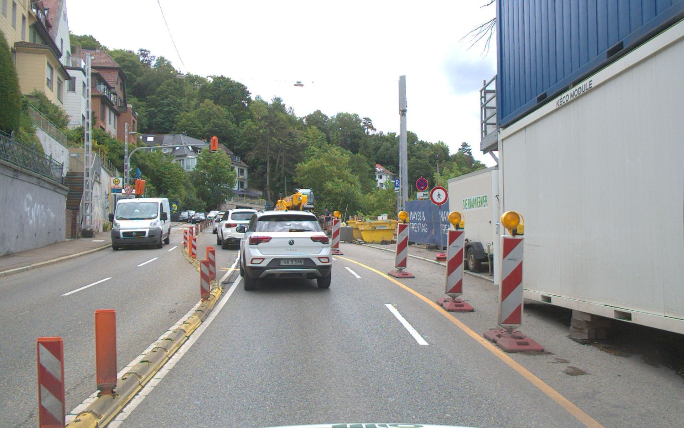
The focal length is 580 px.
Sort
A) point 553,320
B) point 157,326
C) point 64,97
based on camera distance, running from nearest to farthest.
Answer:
point 157,326, point 553,320, point 64,97

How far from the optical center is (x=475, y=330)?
7404 mm

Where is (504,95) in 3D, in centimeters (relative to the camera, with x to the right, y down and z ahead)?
(281, -195, 1027)

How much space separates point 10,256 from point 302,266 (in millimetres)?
13829

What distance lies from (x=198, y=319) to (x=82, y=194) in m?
28.6

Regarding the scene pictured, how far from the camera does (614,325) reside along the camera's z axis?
7.28 meters

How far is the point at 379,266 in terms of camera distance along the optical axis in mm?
16472

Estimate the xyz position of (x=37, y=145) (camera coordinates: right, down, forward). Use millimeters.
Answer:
(-13584, -2696, 25166)

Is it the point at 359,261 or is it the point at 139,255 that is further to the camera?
the point at 139,255

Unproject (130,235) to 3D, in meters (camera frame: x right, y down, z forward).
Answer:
(-9.41, 1.02, 24.94)

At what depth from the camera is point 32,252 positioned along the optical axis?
2158cm

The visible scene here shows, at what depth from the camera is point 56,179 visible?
25771 millimetres

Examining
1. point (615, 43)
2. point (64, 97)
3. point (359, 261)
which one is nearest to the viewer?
point (615, 43)

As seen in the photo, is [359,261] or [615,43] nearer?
[615,43]

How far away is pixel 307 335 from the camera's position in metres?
7.30

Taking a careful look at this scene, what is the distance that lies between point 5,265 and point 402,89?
22.6 meters

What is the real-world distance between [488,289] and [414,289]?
1.55m

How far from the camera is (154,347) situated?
6618 mm

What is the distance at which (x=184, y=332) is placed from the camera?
279 inches

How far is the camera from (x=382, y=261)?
18164 mm

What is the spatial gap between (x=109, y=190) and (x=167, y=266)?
2714cm

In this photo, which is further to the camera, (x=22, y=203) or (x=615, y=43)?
(x=22, y=203)

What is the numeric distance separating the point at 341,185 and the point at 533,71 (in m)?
61.2
